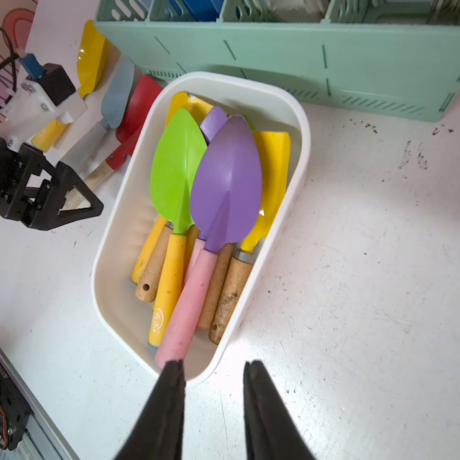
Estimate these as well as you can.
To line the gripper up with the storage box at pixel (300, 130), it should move 6.0 cm to the right and 6.3 cm up.
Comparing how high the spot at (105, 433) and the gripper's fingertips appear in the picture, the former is lower.
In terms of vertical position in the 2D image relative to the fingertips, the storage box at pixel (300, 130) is further up.
